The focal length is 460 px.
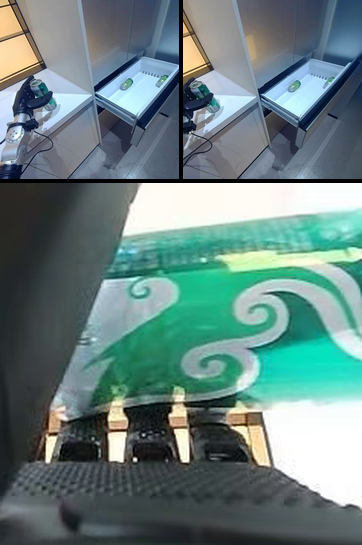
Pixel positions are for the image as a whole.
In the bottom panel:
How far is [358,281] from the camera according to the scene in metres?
0.124

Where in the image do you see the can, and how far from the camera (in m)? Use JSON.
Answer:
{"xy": [355, 299], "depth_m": 0.125}

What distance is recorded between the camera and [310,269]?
122 millimetres

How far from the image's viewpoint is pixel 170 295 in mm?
115

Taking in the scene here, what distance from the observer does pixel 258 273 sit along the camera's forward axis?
4.68 inches

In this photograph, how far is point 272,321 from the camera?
0.122m
